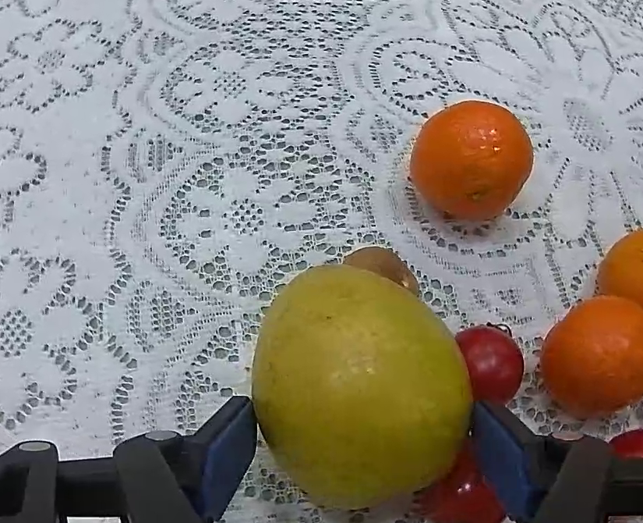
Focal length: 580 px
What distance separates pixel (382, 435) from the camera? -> About 12.6cm.
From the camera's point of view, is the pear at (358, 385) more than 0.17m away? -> No.
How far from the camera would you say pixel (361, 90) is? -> About 26.6cm.
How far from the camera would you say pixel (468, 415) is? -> About 14.0cm.
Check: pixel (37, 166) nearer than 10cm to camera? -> No.
